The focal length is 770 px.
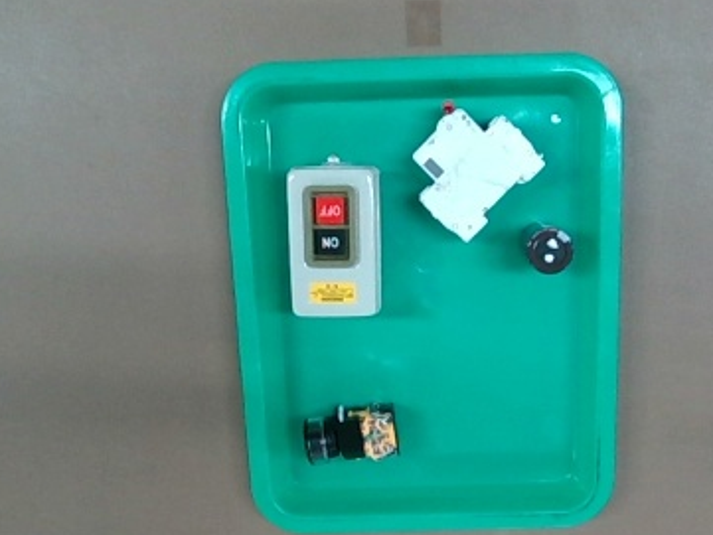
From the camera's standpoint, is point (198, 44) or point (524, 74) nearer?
point (524, 74)

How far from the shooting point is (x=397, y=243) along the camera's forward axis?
21.65 inches

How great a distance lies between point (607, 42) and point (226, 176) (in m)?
0.27

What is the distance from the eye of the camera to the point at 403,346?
1.839 feet

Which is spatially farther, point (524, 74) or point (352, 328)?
point (352, 328)

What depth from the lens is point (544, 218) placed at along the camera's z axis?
0.54 meters

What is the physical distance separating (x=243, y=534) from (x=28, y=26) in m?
0.40

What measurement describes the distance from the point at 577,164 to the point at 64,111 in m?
0.36

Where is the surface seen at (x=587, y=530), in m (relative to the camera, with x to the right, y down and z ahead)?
(0.179, 0.203, 0.566)

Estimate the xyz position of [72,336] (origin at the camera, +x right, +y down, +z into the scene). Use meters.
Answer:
(-0.210, 0.052, 0.582)

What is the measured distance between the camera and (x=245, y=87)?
0.52 metres

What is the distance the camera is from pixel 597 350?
0.52 metres

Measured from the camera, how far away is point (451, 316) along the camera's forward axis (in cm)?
55.4

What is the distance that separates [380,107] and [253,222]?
0.12m

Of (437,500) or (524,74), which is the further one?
(437,500)

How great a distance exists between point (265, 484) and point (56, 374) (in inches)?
7.09

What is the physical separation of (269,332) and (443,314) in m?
0.12

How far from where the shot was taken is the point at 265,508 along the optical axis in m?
0.56

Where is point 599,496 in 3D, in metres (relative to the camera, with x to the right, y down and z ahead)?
(0.177, 0.167, 0.535)

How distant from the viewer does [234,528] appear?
1.943 feet

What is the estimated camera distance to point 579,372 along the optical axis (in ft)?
1.78
